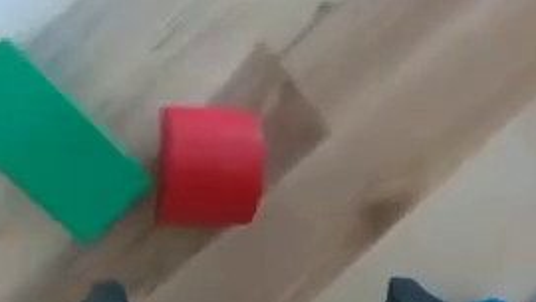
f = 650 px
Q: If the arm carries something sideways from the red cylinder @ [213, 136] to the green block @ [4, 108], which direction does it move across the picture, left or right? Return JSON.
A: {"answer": "left"}
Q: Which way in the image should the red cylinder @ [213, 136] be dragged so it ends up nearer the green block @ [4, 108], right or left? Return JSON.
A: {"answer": "left"}
